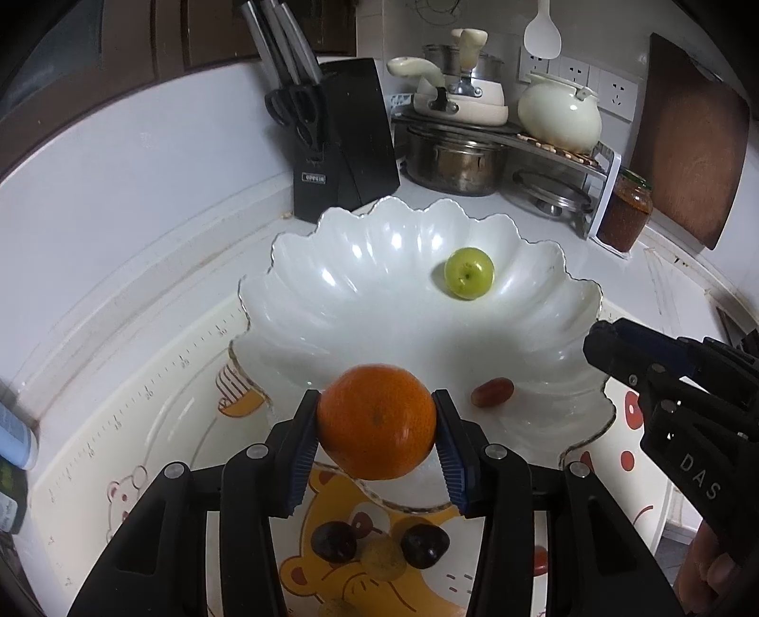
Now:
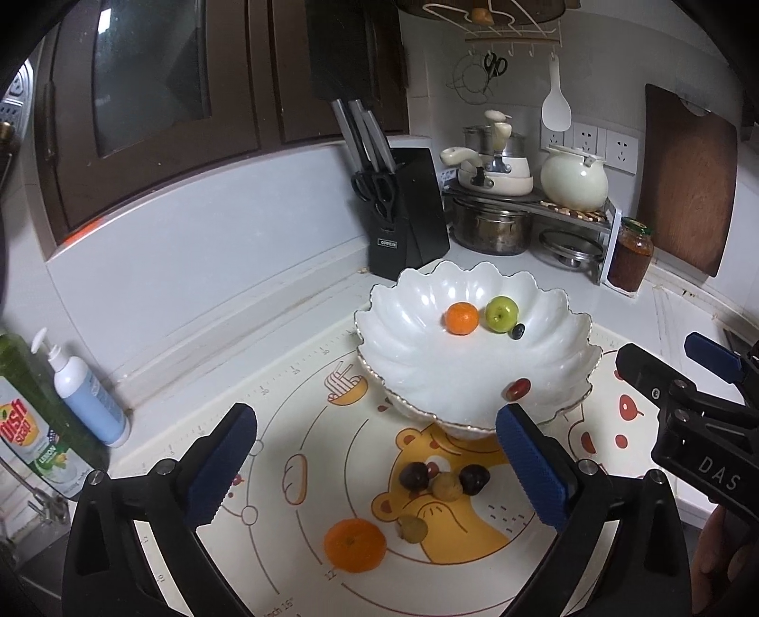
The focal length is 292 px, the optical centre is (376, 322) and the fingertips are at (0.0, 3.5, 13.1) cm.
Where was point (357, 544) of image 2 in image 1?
out of view
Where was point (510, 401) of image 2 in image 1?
[479, 408]
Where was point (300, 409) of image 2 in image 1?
[184, 422]
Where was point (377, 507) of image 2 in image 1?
[287, 575]
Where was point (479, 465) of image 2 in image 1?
[431, 525]
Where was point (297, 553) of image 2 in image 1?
out of view
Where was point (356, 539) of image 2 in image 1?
out of view
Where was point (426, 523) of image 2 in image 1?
[355, 606]
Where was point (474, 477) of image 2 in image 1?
[424, 544]
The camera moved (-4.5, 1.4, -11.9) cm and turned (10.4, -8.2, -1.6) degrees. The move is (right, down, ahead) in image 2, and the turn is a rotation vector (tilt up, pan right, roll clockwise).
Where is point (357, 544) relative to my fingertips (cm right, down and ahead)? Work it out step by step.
Same point in image 1: out of view, so can't triangulate
Depth ≈ 16.4 cm
Right of the camera ≈ -1.3 cm
Down from the camera ≈ 15.8 cm
Offset = (right, down, depth) - fingertips = (-1.3, 15.8, 16.4) - (0.0, 3.5, 13.1) = (-1.3, 12.3, 3.3) cm
Would closing now pinch that exact spot? no
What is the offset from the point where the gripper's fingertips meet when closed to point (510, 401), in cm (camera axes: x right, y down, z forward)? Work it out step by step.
Same point in image 1: (479, 408)
Lens distortion: significant, but it mostly cancels in the depth
Without the rotation = (479, 408) rotated by (-10.4, 8.2, 1.6) degrees = (536, 482)
Shift in y = 482 - 401 = 81 px
Pixels from centre = 482 - 322 = 160 px
Depth = (focal length * move down - pixels from centre * move ahead) / shift = (292 * 1.4 - 160 * (-11.9)) / 81 = (408.8 - (-1904)) / 81 = 2312.8 / 81 = 28.6 cm
Right of the camera ≈ 14.7 cm
Down from the camera ≈ 8.6 cm
Offset = (right, down, depth) - fingertips = (14.7, 8.6, 28.6) - (0.0, 3.5, 13.1) = (14.7, 5.1, 15.5) cm
Would closing now pinch that exact spot? no
